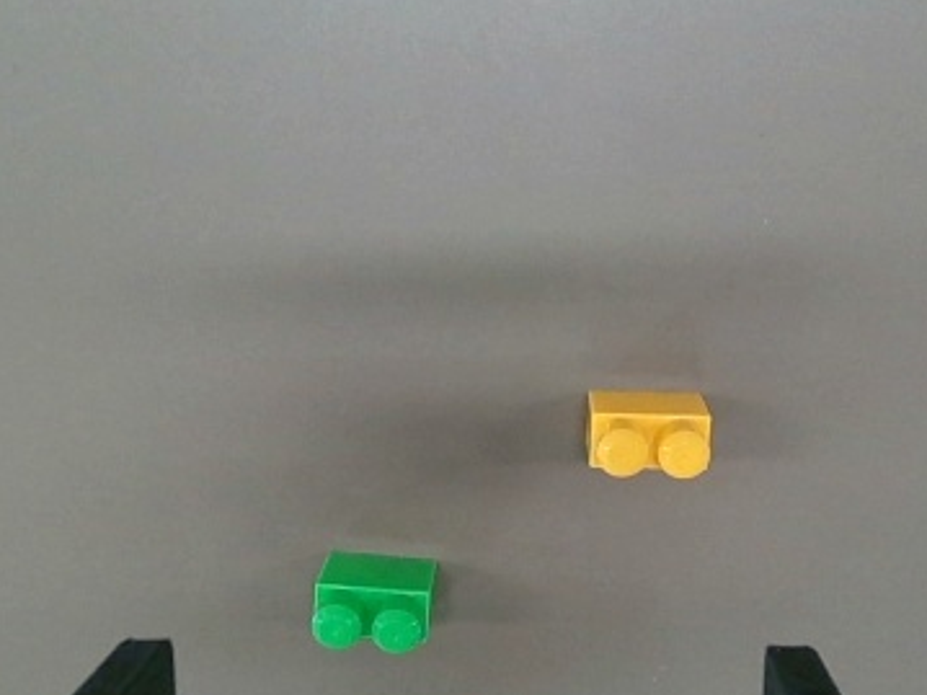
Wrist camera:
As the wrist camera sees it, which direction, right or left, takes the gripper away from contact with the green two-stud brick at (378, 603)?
Right

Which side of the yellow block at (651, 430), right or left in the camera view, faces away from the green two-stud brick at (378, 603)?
Right

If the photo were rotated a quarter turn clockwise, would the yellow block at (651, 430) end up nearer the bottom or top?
Bottom

